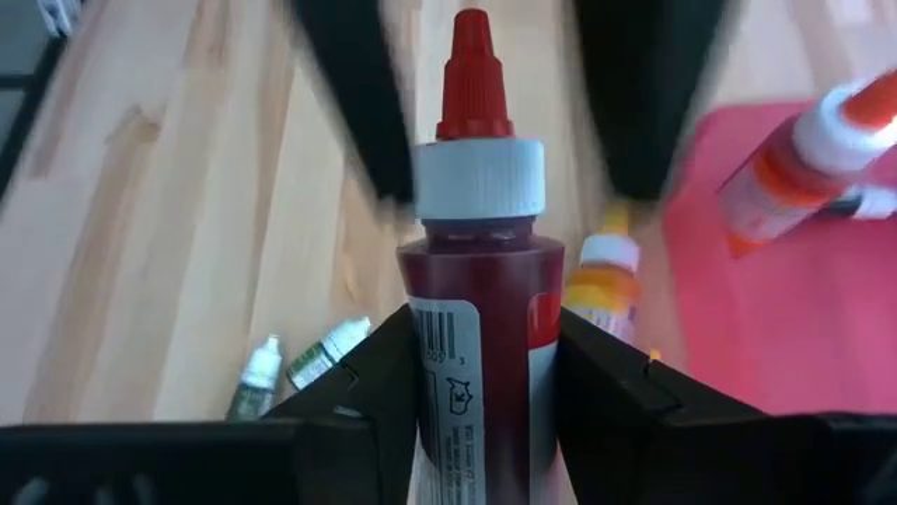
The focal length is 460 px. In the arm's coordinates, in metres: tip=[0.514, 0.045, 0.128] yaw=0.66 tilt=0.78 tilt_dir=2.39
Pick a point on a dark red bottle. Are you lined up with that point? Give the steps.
Dark red bottle: pixel (477, 316)
Going straight down, the gripper lands at: (490, 328)
Offset right in the image ≈ 0.000 m
Offset up in the image ≈ -0.006 m (measured in the arm's xy plane; from this camera angle, the point appears above the landing spot)
Image right, in the arm's axes = (cos(yaw), sin(yaw)) = (cos(0.66), sin(0.66)) = (0.790, 0.613)
Image up, in the arm's axes = (-sin(yaw), cos(yaw)) = (-0.613, 0.790)
Move = offset right × image right + offset up × image up = 0.000 × (0.790, 0.613) + (-0.006) × (-0.613, 0.790) = (0.004, -0.005) m
New position = tip + move = (0.514, 0.045) + (0.004, -0.005) = (0.518, 0.040) m
Distance to move = √(0.004² + (-0.005)²) = 0.006 m
Lined up (within 0.02 m)? 0.006 < 0.02, so yes
